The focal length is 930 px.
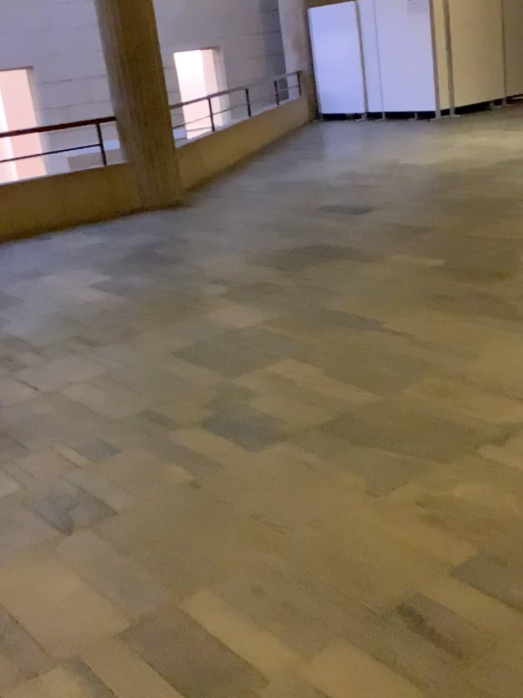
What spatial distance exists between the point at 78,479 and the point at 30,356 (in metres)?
1.64

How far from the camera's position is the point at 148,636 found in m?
2.47

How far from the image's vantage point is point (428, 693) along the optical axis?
212 centimetres

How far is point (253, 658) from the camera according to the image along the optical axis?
2330 millimetres

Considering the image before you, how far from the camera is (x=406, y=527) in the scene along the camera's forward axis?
2.83 metres

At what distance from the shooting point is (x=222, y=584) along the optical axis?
8.74 feet

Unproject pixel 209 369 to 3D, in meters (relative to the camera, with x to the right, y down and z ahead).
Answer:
(-0.24, 0.09, 4.38)

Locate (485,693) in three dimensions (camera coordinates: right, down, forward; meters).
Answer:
(0.50, 0.77, 2.09)

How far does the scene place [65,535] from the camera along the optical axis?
3056 millimetres

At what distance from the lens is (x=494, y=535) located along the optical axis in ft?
8.90

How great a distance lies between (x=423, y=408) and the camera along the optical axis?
3.66 meters

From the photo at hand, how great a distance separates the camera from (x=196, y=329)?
5.01 meters

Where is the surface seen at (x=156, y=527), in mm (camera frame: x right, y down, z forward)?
(-332, 567, 3024)
